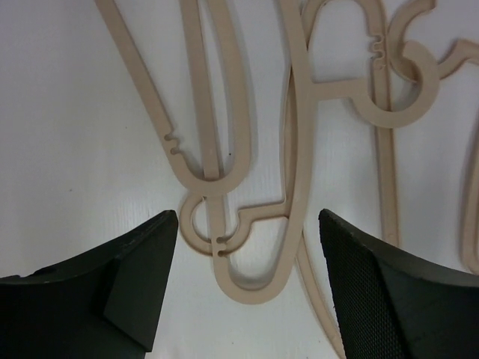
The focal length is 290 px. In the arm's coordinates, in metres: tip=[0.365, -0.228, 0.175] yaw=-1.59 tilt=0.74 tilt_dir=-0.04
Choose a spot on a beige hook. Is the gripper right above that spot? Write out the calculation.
Beige hook: at (220, 186)
Where the gripper would land: (244, 180)
Offset right in the picture ≈ -0.025 m
Offset up in the picture ≈ -0.006 m
Picture right, in the arm's axes = (cos(yaw), sin(yaw)) = (cos(-1.59), sin(-1.59)) = (-0.019, -1.000)
Picture up, in the arm's axes = (-sin(yaw), cos(yaw)) = (1.000, -0.019)
Move = offset right × picture right + offset up × picture up = -0.025 × (-0.019, -1.000) + (-0.006) × (1.000, -0.019) = (-0.006, 0.025) m
New position = tip + move = (0.365, -0.228) + (-0.006, 0.025) = (0.359, -0.203) m
Length of the move = √((-0.006)² + 0.025²) = 0.026 m
Lined up (within 0.02 m)? 0.026 ≥ 0.02, so no
